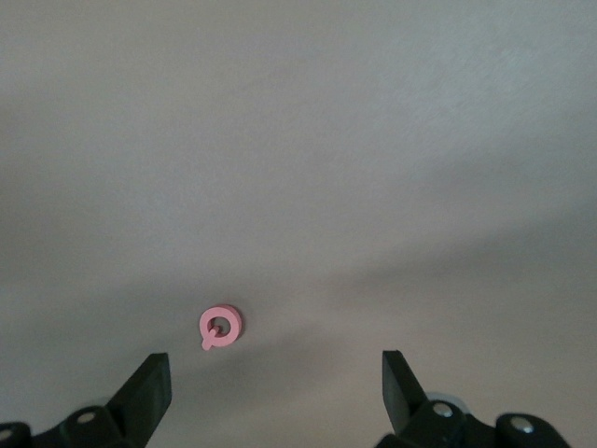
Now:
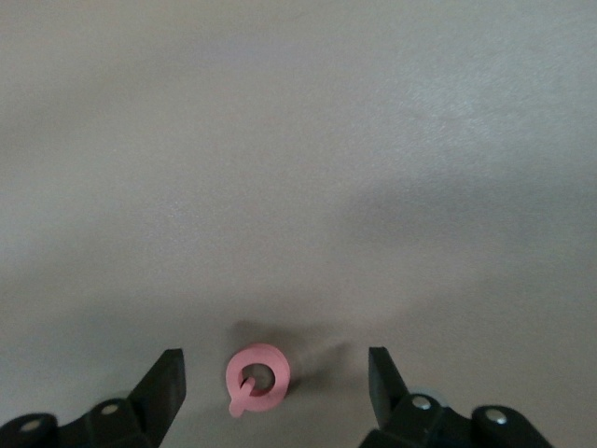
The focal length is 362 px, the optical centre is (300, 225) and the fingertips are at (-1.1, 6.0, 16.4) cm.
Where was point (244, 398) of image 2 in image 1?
[211, 338]
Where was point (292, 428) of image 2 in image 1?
[243, 358]
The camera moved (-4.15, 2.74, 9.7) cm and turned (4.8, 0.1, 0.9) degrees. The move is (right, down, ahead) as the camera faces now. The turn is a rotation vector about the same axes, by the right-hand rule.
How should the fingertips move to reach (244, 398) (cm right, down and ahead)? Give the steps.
In image 1: (211, 338)
Lens distortion: small
With the camera's turn undone = (211, 338) rotated by (-4.8, -0.1, -0.9) degrees = (210, 374)
Parallax in x = 210 − 244 = -34 px
Pixels from centre = 210 − 300 = -90 px
Depth = (focal length × move right − pixels from centre × move ahead) / parallax = (362 × (-4.15) − (-90) × 9.7) / (-34) = (-1502.3 − (-873)) / (-34) = -629.3 / (-34) = 18.5 cm
Right of the camera = (x − centre x) × depth / focal length = (244 − 300) × 18.5 / 362 = -2.9 cm
Down from the camera = (y − centre y) × depth / focal length = (398 − 225) × 18.5 / 362 = 8.8 cm
From the fingertips = (right, down, depth) − fingertips = (-2.9, 8.8, 18.5) − (-1.1, 6.0, 16.4) = (-1.8, 2.8, 2.1) cm
Between the fingers? no
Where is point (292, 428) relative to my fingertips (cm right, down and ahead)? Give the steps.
In image 1: (243, 358)
Lens distortion: small
With the camera's turn undone = (243, 358) rotated by (-4.8, -0.1, -0.9) degrees = (243, 395)
Parallax in x = 243 − 292 = -49 px
Pixels from centre = 243 − 300 = -57 px
Depth = (focal length × move right − pixels from centre × move ahead) / parallax = (362 × (-4.15) − (-57) × 9.7) / (-49) = (-1502.3 − (-552.9)) / (-49) = -949.4 / (-49) = 19.4 cm
Right of the camera = (x − centre x) × depth / focal length = (292 − 300) × 19.4 / 362 = -0.4 cm
Down from the camera = (y − centre y) × depth / focal length = (428 − 225) × 19.4 / 362 = 10.9 cm
From the fingertips = (right, down, depth) − fingertips = (-0.4, 10.9, 19.4) − (-1.1, 6.0, 16.4) = (0.7, 4.9, 3.0) cm
Between the fingers? no
